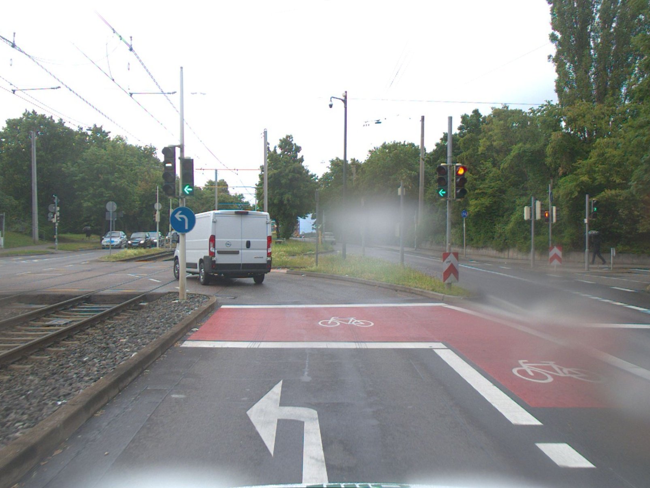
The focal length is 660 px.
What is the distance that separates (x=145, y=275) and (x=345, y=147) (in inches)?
467

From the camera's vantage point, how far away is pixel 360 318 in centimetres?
1238

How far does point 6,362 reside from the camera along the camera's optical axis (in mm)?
8602

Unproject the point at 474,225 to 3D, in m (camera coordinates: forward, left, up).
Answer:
(47.67, -10.87, 1.29)

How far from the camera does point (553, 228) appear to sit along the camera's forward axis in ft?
131

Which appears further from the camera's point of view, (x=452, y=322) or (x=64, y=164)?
(x=64, y=164)

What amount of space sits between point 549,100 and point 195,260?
27.2 m

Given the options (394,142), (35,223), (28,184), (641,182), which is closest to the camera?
(641,182)

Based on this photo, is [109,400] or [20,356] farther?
[20,356]

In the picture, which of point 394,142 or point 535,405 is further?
point 394,142

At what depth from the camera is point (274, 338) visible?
10.0 meters

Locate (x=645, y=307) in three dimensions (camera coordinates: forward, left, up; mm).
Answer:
(14867, -7255, -1359)

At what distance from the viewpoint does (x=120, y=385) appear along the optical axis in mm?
6332

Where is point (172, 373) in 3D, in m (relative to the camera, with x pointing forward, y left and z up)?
(7.33, 1.70, -1.38)

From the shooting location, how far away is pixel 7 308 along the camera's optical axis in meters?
15.3

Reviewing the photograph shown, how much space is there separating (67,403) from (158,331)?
4.01 meters

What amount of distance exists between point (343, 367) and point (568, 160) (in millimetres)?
33608

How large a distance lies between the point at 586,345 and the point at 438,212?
4268 cm

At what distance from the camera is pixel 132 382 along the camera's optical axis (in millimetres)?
6749

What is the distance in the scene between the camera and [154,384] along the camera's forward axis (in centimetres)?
684

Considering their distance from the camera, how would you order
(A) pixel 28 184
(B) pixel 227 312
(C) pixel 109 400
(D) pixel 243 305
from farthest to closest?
(A) pixel 28 184 > (D) pixel 243 305 > (B) pixel 227 312 > (C) pixel 109 400

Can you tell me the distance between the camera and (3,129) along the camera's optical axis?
7224 cm

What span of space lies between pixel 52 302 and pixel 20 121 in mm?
60795
